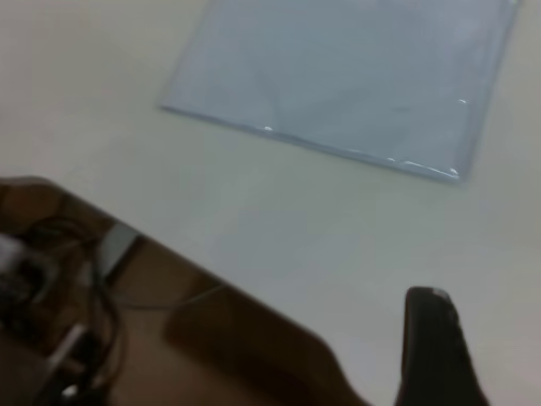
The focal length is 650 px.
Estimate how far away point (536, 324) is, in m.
0.513
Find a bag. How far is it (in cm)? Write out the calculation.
Position in the image: (350, 52)
Opposite edges: (206, 9), (493, 81)
Size in pixels = sqrt((493 - 206)**2 + (81 - 9)**2) = 296 px
Real size ~ 30.8 cm
Distance = focal length * real size / size in pixels = 650 * 30.8 / 296 = 67.6 cm
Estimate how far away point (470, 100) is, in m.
0.610
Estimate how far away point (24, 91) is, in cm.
68.6
